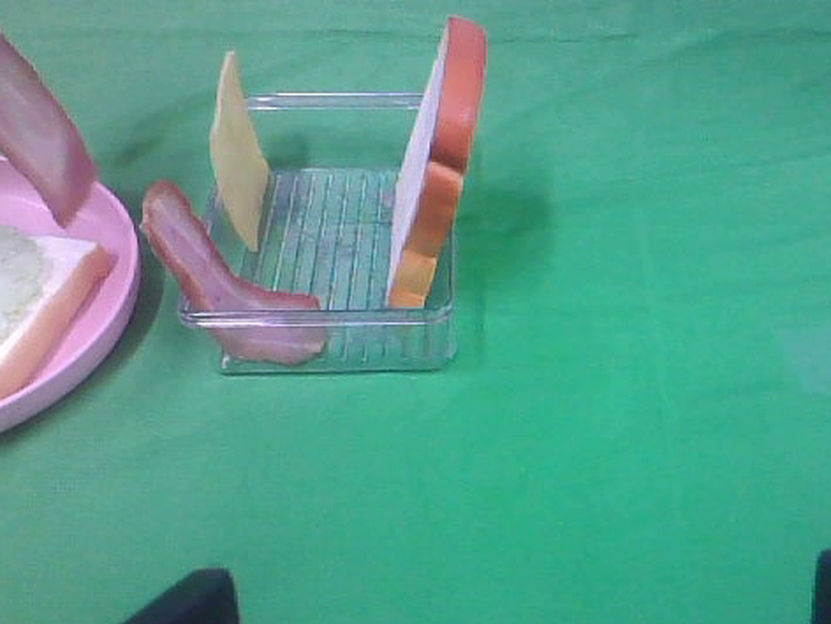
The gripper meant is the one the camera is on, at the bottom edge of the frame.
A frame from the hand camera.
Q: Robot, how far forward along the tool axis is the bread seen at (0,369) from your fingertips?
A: About 0.309 metres.
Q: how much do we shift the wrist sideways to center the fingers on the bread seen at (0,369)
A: Should be 0.242 metres to the left.
